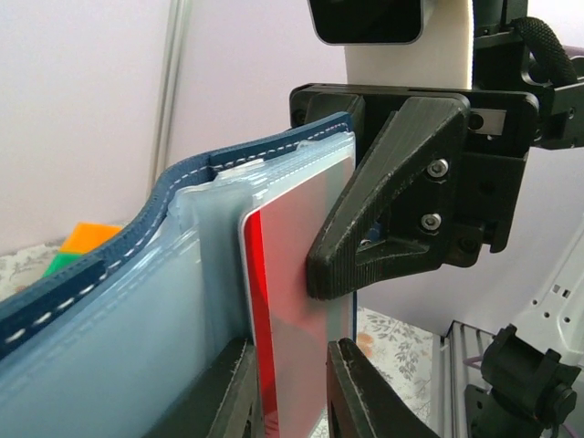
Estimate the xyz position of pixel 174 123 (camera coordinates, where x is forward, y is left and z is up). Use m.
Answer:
(0.908, 0.272, 0.221)

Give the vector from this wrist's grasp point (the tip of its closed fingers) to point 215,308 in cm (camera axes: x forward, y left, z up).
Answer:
(-1.2, 1.7, 1.5)

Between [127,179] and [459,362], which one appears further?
[127,179]

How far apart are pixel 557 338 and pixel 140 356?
47.0cm

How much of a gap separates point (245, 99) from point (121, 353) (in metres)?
0.826

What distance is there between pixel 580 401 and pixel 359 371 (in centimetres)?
74.4

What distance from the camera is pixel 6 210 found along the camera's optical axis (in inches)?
24.93

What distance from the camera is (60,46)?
0.629 m

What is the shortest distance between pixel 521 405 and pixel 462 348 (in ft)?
0.887

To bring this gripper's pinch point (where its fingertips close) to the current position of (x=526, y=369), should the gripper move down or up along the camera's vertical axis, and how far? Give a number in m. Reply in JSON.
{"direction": "down", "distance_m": 0.128}

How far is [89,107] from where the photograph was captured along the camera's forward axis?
2.351 ft

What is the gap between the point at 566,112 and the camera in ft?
0.740

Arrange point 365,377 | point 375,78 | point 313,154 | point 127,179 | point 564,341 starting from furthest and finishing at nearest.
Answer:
point 127,179 → point 564,341 → point 375,78 → point 313,154 → point 365,377

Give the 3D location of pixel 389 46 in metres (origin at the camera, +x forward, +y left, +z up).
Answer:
(0.160, -0.039, 0.070)

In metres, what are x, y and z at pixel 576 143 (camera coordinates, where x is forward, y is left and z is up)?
(0.238, -0.171, 0.045)

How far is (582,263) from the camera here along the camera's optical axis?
0.411 meters

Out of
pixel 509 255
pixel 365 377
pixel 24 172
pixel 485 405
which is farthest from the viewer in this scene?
pixel 509 255

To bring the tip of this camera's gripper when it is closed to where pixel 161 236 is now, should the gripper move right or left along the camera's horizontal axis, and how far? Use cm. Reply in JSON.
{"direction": "left", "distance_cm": 2.4}

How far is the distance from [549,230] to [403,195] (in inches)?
27.19

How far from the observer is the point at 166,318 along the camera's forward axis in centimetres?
7.2

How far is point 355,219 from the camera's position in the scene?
0.111m

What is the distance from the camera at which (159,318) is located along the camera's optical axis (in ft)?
0.232

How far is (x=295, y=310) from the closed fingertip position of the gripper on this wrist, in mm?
13

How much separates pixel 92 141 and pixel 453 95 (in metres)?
0.756

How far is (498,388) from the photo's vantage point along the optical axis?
45.2 cm

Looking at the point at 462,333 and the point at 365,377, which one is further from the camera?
the point at 462,333

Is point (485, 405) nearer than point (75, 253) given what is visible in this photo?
Yes
